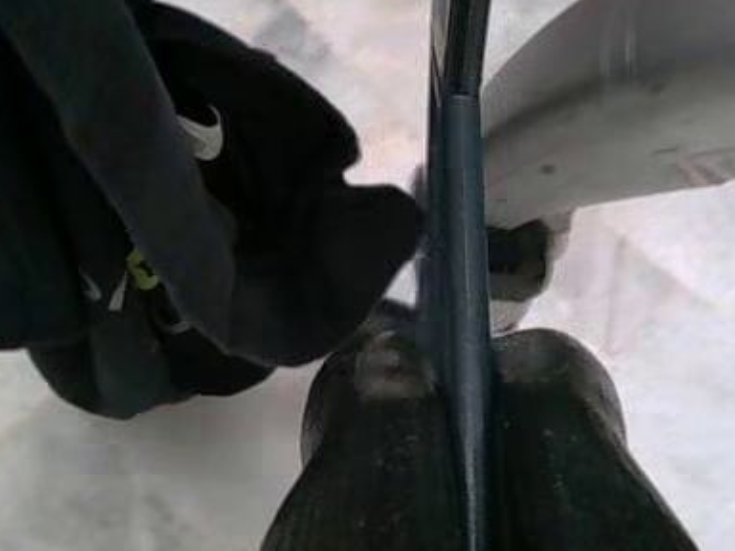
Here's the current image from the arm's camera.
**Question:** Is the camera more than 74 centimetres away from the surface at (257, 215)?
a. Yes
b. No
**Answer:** b

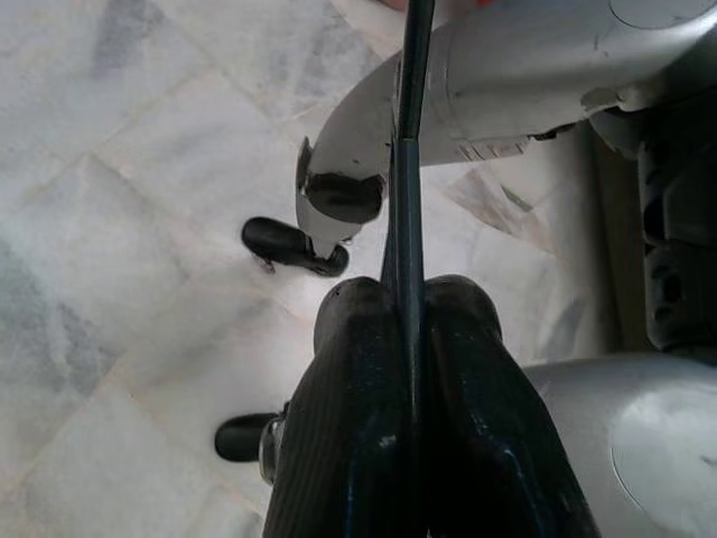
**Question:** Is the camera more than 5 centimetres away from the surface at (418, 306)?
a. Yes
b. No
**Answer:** a

